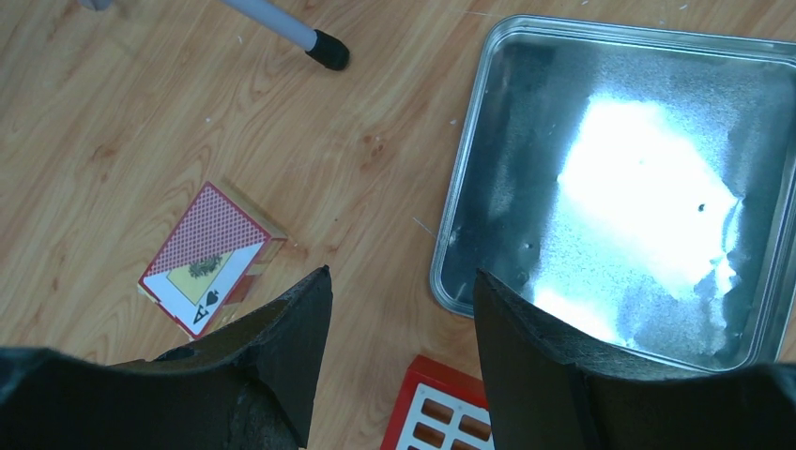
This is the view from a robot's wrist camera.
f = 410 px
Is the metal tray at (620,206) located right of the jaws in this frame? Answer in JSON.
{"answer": true}
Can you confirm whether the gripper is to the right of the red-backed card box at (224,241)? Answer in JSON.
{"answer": true}
